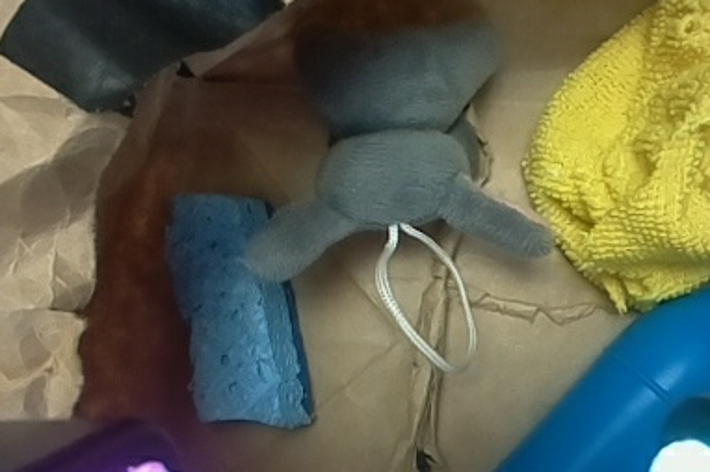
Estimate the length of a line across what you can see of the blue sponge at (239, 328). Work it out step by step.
Physical span ≈ 6.3 cm
Endpoints: (215, 196), (257, 421)
Span in pixels = √((257 - 215)² + (421 - 196)²) = 229 px
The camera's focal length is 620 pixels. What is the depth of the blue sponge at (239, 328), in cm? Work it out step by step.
Distance from the camera = focal length × physical span / span in pixels = 620 × 6.3 / 229 = 17.1 cm
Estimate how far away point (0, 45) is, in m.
0.08
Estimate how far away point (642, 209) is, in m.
0.13
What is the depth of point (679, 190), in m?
0.13
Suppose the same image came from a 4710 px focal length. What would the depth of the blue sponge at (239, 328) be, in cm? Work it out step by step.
Distance from the camera = focal length × physical span / span in pixels = 4710 × 6.3 / 229 = 129.6 cm
